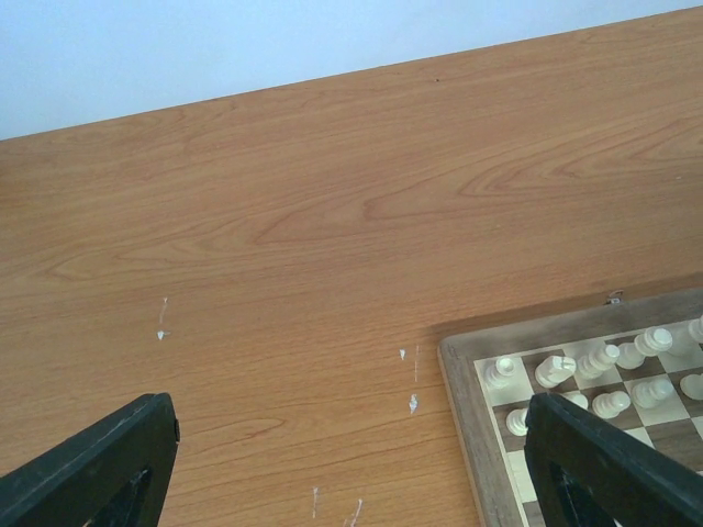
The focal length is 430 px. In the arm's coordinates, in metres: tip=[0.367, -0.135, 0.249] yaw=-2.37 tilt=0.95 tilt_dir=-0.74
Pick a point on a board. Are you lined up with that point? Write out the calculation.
Board: at (670, 427)
Where the gripper would land if it went straight down: (376, 478)
Gap right in the picture ≈ 0.192 m
Gap up in the picture ≈ 0.028 m
Picture right, in the arm's axes = (cos(yaw), sin(yaw)) = (cos(-2.37), sin(-2.37)) = (-0.717, -0.697)
Picture up, in the arm's axes = (-sin(yaw), cos(yaw)) = (0.697, -0.717)
Move = gap right × picture right + gap up × picture up = 0.192 × (-0.717, -0.697) + 0.028 × (0.697, -0.717) = (-0.118, -0.154) m
New position = tip + move = (0.367, -0.135) + (-0.118, -0.154) = (0.249, -0.289) m
Distance to move = √((-0.118)² + (-0.154)²) = 0.194 m
Lined up (within 0.02 m)? 0.194 ≥ 0.02, so no
